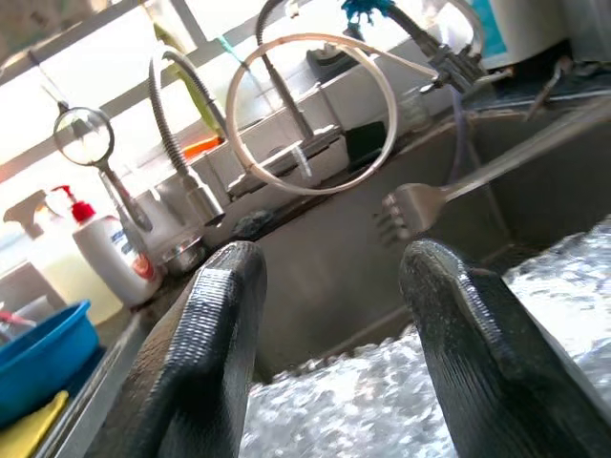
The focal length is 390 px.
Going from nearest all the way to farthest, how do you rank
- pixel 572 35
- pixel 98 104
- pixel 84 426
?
pixel 84 426 < pixel 572 35 < pixel 98 104

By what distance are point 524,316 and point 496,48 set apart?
54.3cm

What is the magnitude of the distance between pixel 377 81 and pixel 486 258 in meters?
0.319

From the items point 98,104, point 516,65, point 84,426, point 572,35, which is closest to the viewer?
point 84,426

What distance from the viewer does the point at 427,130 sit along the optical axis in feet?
1.815

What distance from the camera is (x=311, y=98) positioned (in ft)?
1.791

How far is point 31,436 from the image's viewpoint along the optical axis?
313 mm

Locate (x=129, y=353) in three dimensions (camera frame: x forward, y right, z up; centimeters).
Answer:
(43.8, -21.2, -14.4)

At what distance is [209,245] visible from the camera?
1.930 feet

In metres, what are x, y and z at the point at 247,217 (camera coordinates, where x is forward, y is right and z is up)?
(0.564, -0.094, 0.020)

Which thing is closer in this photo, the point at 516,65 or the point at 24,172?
the point at 516,65

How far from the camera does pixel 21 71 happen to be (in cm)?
52.8

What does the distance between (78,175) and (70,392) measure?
1.059 feet

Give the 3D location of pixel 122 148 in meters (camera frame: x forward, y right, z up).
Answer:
(0.573, -0.287, 0.125)

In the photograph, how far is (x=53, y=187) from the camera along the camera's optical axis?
0.529 m

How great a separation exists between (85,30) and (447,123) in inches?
20.98

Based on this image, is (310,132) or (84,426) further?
(310,132)

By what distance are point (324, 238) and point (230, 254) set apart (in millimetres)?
479

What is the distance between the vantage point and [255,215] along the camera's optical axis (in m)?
0.558

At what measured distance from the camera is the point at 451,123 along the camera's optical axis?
542 mm

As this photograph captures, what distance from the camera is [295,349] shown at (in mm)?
591

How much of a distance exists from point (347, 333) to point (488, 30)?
470mm
